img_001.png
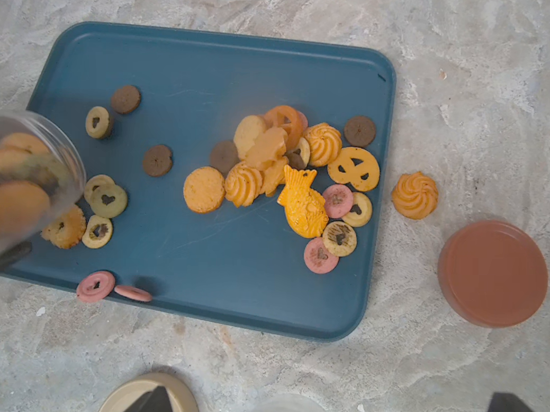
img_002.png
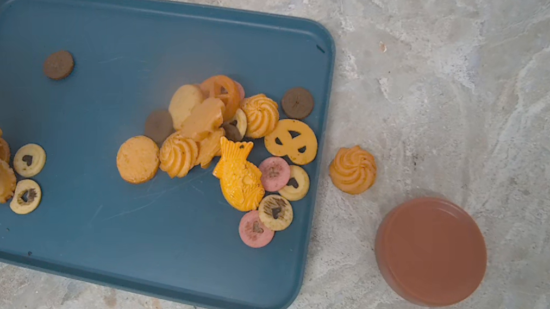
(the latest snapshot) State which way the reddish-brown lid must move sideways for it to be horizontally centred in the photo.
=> Left
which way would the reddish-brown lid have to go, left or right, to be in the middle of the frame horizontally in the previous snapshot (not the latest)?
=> Left
